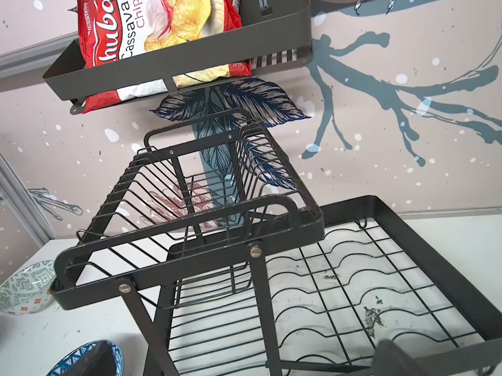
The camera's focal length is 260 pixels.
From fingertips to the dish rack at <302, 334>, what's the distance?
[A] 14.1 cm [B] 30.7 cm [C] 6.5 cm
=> [B]
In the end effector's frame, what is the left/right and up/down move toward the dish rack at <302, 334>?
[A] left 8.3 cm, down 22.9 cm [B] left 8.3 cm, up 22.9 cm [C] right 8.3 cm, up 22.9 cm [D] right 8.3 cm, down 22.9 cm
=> [D]
